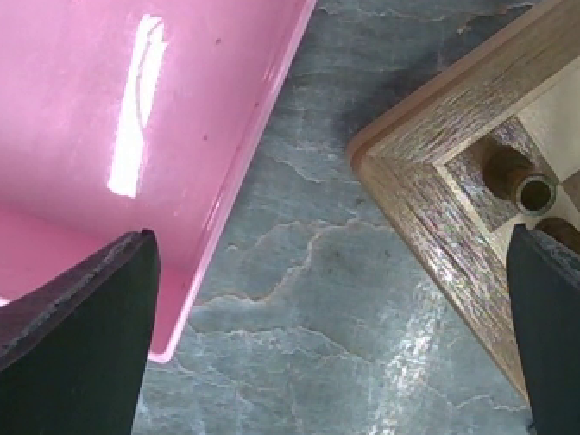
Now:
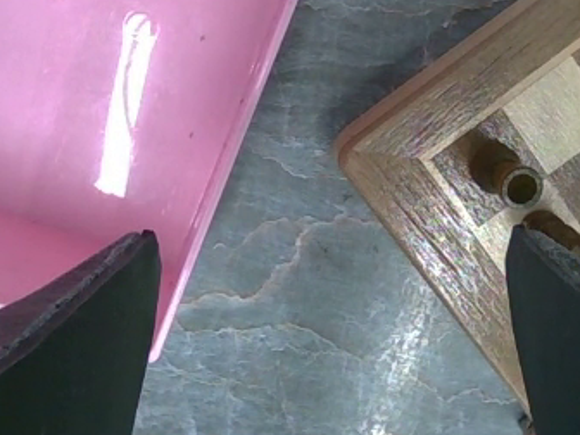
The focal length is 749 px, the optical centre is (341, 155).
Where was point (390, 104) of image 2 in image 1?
[404, 109]
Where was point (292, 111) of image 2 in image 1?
[306, 115]
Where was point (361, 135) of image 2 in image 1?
[375, 140]
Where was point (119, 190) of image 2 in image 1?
[131, 191]
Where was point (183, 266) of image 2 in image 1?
[197, 268]
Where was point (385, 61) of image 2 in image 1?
[400, 66]
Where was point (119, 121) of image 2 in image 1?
[132, 123]
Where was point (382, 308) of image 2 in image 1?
[393, 312]
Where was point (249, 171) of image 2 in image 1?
[262, 174]
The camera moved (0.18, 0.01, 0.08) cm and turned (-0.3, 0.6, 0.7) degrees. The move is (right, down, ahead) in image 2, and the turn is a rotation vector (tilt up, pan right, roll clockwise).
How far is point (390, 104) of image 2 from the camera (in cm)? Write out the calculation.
In image 1: (404, 109)
Lens distortion: small
Corrected for the turn = (404, 109) rotated by (0.3, -0.6, -0.7) degrees = (396, 104)
Parallax in x = 396 − 390 = 6 px, too small to triangulate
Estimated depth ≈ 25.8 cm
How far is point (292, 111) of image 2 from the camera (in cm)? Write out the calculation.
In image 1: (306, 115)
Lens distortion: small
Corrected for the turn = (306, 115) rotated by (0.3, -0.6, -0.7) degrees = (298, 112)
Parallax in x = 298 − 292 = 6 px, too small to triangulate
Estimated depth ≈ 27.4 cm
